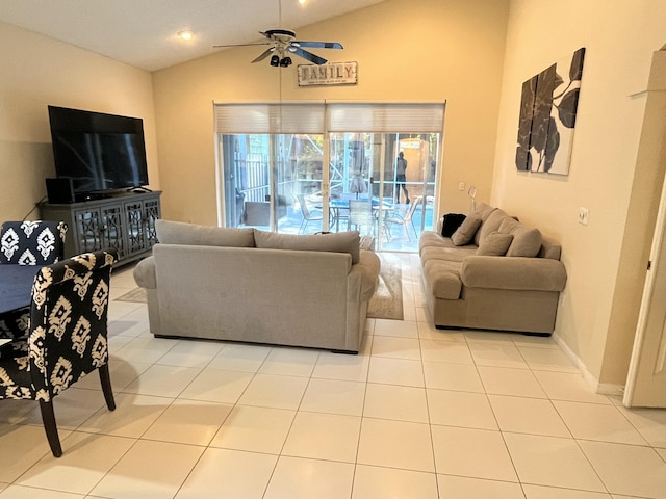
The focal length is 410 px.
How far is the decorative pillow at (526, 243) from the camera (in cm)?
353.9
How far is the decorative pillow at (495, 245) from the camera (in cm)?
376.4
